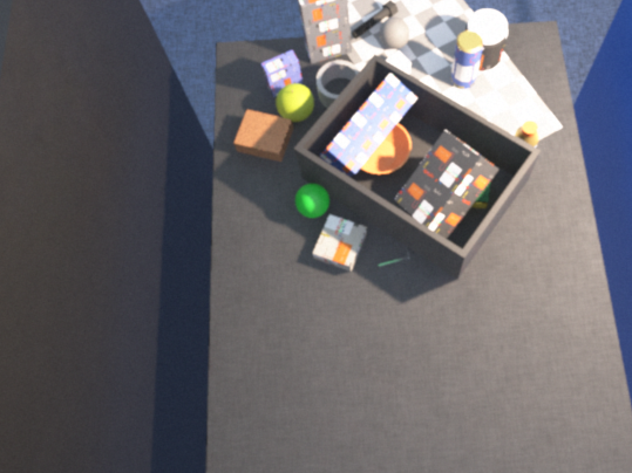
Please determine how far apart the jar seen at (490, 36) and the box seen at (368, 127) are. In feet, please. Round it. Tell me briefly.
About 1 ft, straight-line.

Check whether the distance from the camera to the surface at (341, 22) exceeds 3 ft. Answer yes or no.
Yes.

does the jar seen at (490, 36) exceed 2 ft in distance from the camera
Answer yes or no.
Yes.

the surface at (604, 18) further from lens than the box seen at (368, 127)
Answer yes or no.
Yes.

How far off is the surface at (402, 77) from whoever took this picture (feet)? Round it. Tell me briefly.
4 ft, roughly.

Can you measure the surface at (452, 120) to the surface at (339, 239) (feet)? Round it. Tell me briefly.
About 1 ft, straight-line.

